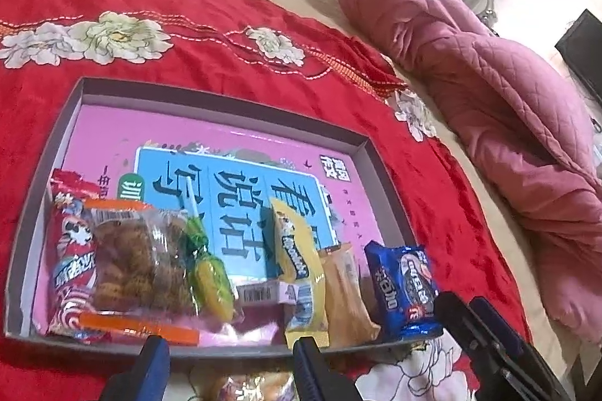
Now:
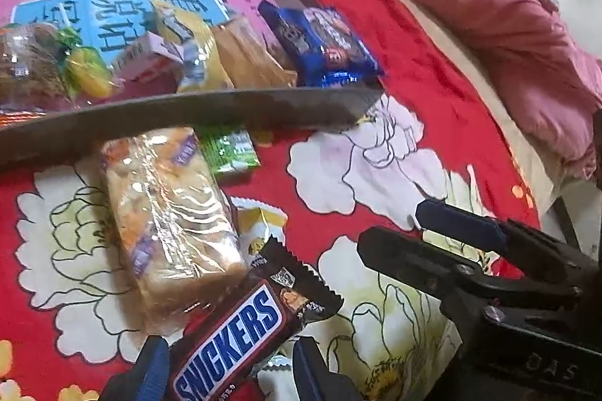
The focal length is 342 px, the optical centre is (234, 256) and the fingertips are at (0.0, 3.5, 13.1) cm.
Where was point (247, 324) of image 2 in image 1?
out of view
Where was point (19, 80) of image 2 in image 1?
[156, 291]
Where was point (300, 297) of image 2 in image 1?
out of view
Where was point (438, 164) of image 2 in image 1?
[465, 386]
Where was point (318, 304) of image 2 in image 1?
out of view
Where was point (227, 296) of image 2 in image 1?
out of view
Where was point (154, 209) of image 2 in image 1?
out of view
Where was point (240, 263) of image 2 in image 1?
out of view
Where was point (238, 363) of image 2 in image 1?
out of view
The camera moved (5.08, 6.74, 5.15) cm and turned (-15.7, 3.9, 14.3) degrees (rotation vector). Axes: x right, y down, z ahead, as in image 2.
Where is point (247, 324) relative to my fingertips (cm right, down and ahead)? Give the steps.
Match in image 1: out of view, so can't triangulate
Depth ~ 12.5 cm
Right of the camera = (x - centre x) * depth / focal length = (247 - 234) * 12.5 / 342 = 0.5 cm
Down from the camera = (y - centre y) * depth / focal length = (324 - 256) * 12.5 / 342 = 2.5 cm
From the fingertips = (right, down, depth) - fingertips = (0.5, 2.5, 12.5) - (0.0, 3.5, 13.1) = (0.5, -1.0, -0.6) cm
Would closing now pinch that exact spot? maybe
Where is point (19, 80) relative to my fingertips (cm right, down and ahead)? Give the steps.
Match in image 1: (156, 291)
Lens distortion: too large to triangulate
Depth ~ 12.7 cm
Right of the camera ~ -10.6 cm
Down from the camera ~ -8.7 cm
From the fingertips = (right, down, depth) - fingertips = (-10.6, -8.7, 12.7) - (0.0, 3.5, 13.1) = (-10.6, -12.2, -0.4) cm
Would closing now pinch that exact spot? no
